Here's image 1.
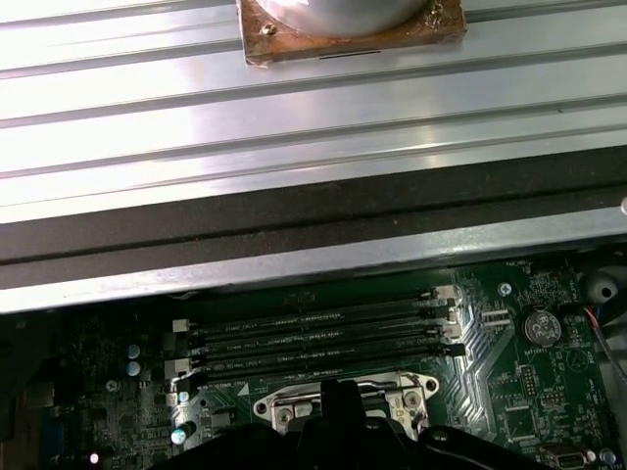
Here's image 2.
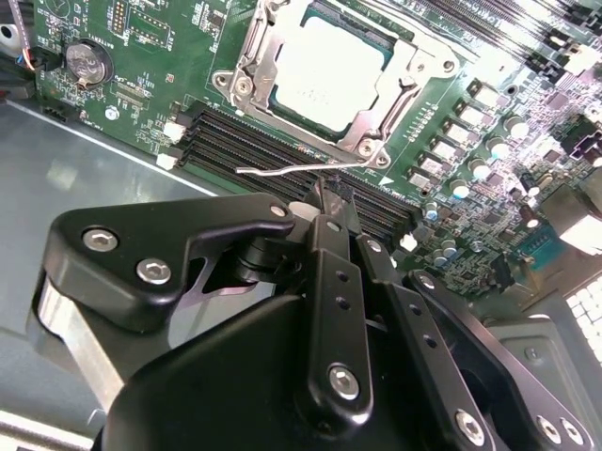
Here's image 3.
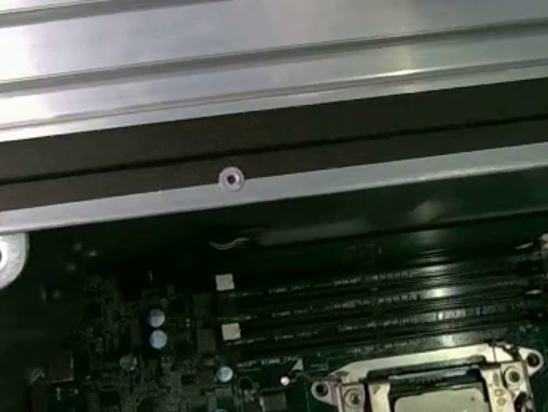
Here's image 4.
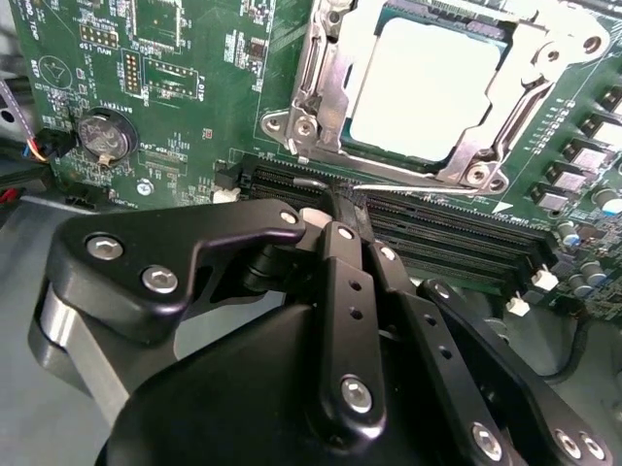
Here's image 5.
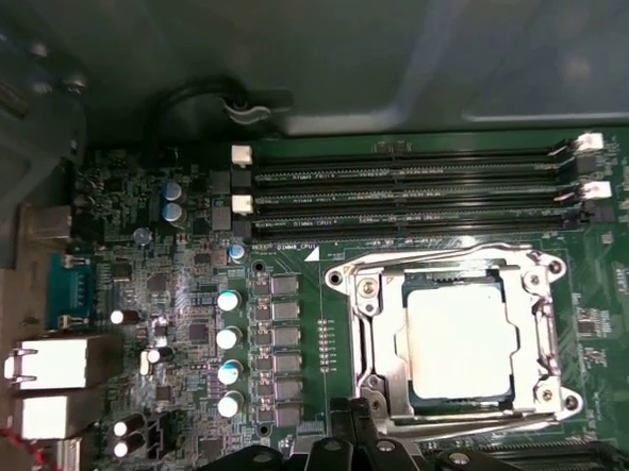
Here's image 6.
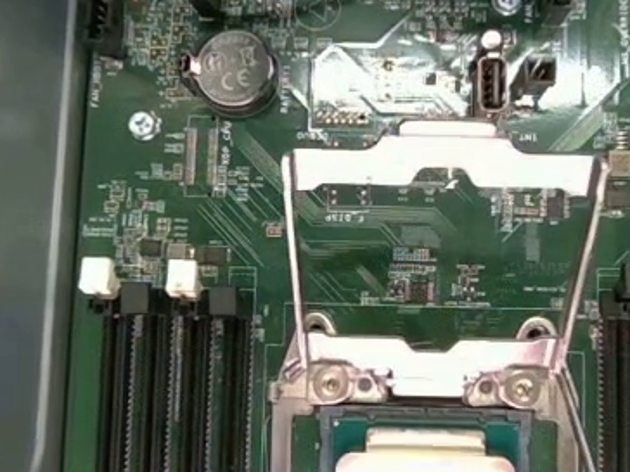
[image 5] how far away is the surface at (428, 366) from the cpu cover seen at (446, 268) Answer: The cpu cover seen at (446, 268) and the surface at (428, 366) sit about 41 millimetres from each other.
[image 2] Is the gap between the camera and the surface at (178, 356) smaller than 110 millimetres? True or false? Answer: true
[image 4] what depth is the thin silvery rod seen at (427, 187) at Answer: In camera coordinates, the thin silvery rod seen at (427, 187) has a depth of 156 millimetres.
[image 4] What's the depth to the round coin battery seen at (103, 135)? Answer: The round coin battery seen at (103, 135) appears at a camera distance of 154 millimetres.
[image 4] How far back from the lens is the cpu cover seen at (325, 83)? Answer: The depth of the cpu cover seen at (325, 83) is 132 millimetres.
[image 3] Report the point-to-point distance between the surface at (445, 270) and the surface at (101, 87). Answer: The actual distance between the surface at (445, 270) and the surface at (101, 87) is close to 191 millimetres.
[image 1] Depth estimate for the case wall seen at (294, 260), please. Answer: The distance from the camera to the case wall seen at (294, 260) comes out to 78 millimetres.
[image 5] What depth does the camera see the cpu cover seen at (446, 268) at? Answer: The cpu cover seen at (446, 268) appears at a camera distance of 175 millimetres.
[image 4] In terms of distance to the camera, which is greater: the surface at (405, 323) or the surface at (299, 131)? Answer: Depth comparison of the surface at (405, 323) and the surface at (299, 131): the farther is the surface at (299, 131).
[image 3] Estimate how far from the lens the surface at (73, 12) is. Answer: The distance from the camera to the surface at (73, 12) comes out to 306 millimetres.
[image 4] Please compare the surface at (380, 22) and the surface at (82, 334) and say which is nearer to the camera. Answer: Comparing the surface at (380, 22) and the surface at (82, 334), the smaller distance from the camera belongs to the surface at (82, 334).
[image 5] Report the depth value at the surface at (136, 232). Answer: Looking through the camera, the surface at (136, 232) is about 180 millimetres away.
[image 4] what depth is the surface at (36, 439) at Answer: Seen from the camera, the surface at (36, 439) lies at a depth of 116 millimetres.
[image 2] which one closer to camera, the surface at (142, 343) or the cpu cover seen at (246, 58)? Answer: Measured from the camera, the closer of the surface at (142, 343) and the cpu cover seen at (246, 58) is the surface at (142, 343).
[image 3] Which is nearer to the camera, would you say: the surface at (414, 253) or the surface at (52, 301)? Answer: Of the two, the surface at (414, 253) and the surface at (52, 301), the one nearest the camera is the surface at (52, 301).
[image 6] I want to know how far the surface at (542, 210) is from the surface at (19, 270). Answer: The distance of the surface at (542, 210) from the surface at (19, 270) is about 126 millimetres.
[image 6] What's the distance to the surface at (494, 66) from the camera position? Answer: The depth of the surface at (494, 66) is 165 millimetres.
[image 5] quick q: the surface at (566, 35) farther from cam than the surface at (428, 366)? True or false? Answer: false
